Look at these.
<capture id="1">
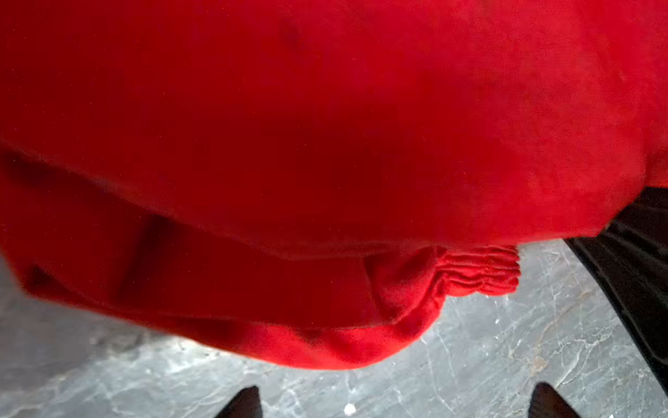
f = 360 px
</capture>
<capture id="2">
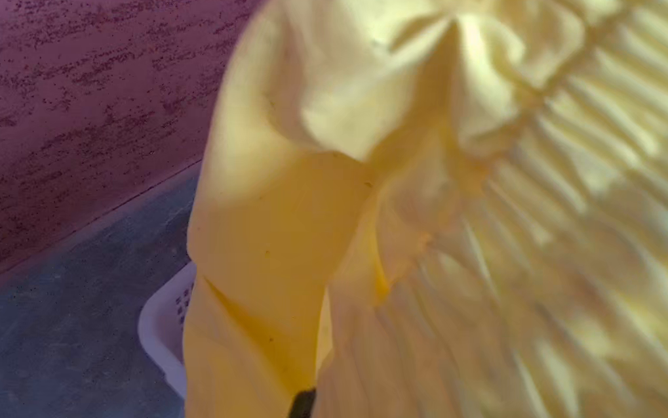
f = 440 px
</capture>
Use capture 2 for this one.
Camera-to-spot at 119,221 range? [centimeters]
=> It's roughly 59.1 centimetres from the lens.
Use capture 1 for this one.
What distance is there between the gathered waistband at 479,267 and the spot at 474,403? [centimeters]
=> My estimate is 8.3 centimetres.
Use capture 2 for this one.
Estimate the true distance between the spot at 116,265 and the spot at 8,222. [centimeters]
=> Roughly 12.2 centimetres in a straight line.
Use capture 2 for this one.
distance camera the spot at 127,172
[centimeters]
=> 59.4 centimetres, roughly.
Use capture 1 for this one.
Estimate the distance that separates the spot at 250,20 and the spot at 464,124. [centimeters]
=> approx 5.9 centimetres
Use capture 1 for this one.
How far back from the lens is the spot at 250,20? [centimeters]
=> 8.5 centimetres from the camera.
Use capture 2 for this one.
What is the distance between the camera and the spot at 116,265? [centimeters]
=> Roughly 55.0 centimetres from the viewpoint.
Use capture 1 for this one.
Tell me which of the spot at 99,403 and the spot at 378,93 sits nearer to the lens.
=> The spot at 378,93 is in front.
